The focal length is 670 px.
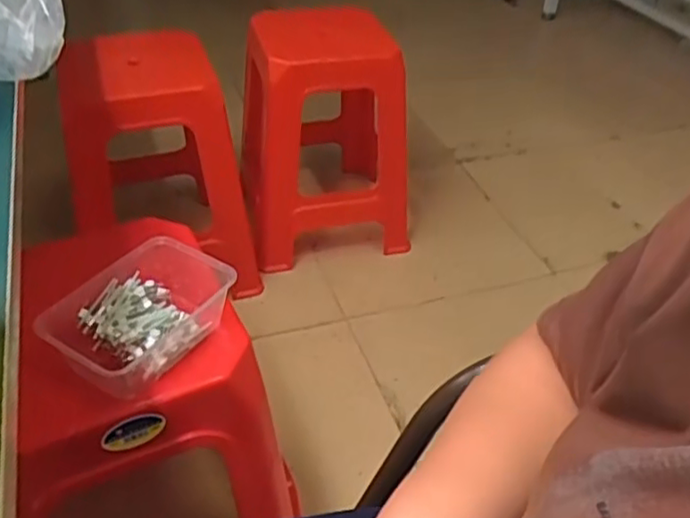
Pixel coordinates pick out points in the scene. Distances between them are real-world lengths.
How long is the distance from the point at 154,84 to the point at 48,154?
237mm

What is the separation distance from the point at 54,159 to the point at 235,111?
1.070 meters

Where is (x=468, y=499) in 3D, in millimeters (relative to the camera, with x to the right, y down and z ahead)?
(59, 114, 319)

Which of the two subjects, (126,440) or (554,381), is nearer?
(554,381)

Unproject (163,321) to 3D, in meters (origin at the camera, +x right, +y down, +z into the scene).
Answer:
(-0.180, 0.062, 0.667)

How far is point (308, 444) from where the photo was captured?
3.641 feet

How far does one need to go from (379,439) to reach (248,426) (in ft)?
1.571

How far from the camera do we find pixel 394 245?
1498 mm

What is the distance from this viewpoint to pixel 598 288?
0.373m

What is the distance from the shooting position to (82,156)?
1157 millimetres

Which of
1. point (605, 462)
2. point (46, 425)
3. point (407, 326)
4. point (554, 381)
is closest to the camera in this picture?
point (605, 462)

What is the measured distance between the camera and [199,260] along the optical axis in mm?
701

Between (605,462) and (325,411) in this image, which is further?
(325,411)

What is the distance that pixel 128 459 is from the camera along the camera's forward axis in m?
0.647

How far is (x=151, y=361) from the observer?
0.630 metres

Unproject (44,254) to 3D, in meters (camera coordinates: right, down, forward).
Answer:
(-0.344, -0.006, 0.768)

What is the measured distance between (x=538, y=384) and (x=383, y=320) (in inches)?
38.93

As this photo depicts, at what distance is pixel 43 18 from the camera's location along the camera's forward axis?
57.1cm

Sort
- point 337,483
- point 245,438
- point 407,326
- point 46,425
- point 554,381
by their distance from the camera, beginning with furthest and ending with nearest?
1. point 407,326
2. point 337,483
3. point 245,438
4. point 46,425
5. point 554,381

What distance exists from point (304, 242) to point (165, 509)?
697mm

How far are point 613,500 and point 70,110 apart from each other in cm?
108.8

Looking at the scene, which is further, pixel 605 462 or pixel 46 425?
pixel 46 425

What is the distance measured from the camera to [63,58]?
106.9 centimetres
